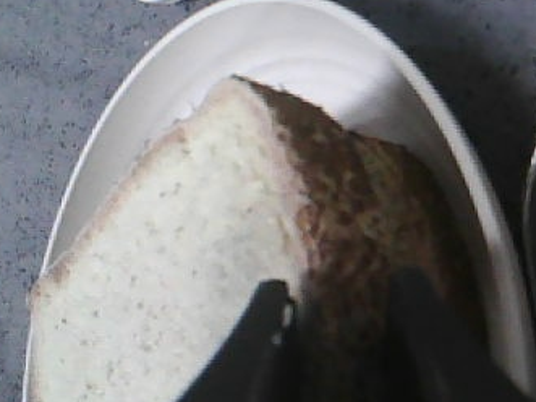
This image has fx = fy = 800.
Looking down the gripper's axis, how far ahead of the tips is the thick pale bread at x=258, y=192? [inches]
about 1.0 in
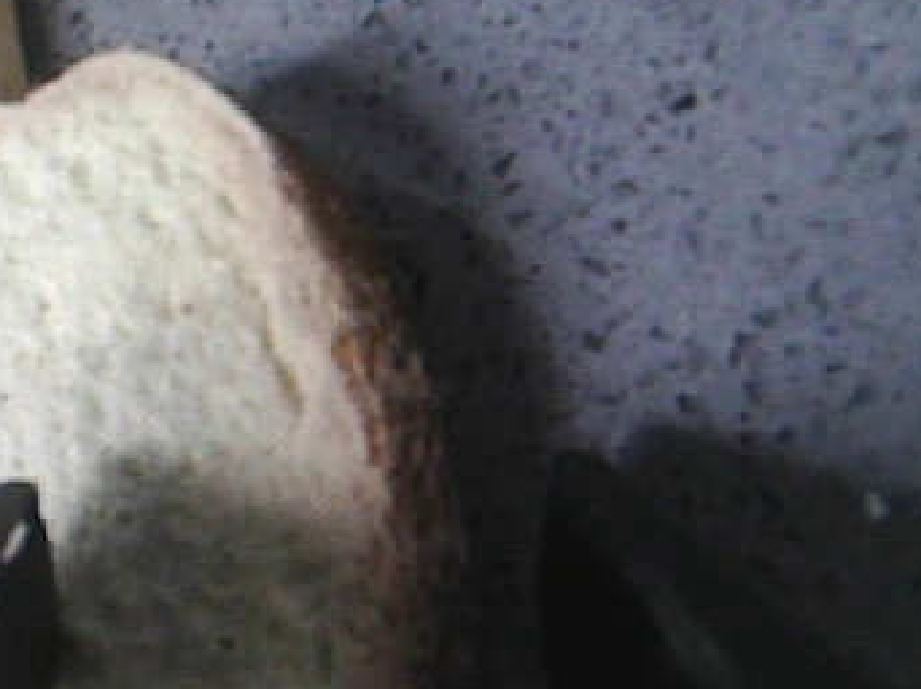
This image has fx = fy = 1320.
Looking down the gripper's axis, how far ahead of the tips is the thick pale bread? [inches]
about 1.0 in
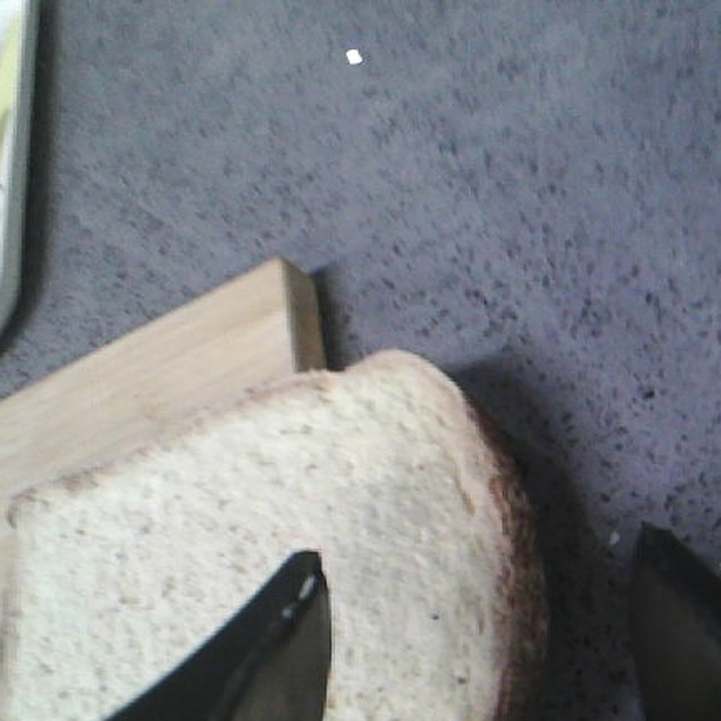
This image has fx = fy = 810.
Looking down the gripper's axis, how far ahead of the tips is the thick pale bread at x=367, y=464? [inches]
about 2.6 in
